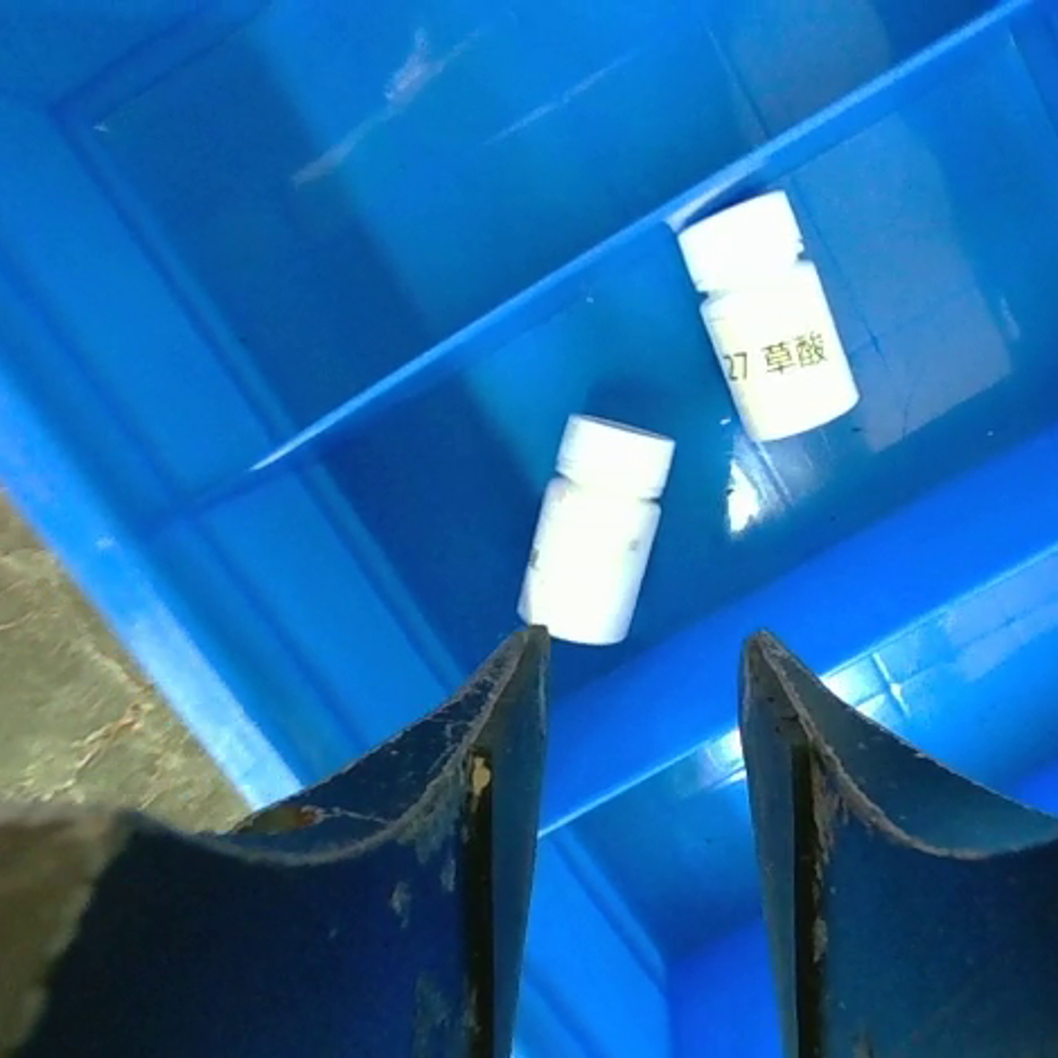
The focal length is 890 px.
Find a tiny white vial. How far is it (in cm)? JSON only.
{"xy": [601, 501], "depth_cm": 18.5}
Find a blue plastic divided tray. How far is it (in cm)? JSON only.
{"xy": [294, 269], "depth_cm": 19.1}
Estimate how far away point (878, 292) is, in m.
0.197
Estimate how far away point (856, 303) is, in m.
0.197
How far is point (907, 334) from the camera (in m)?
0.199
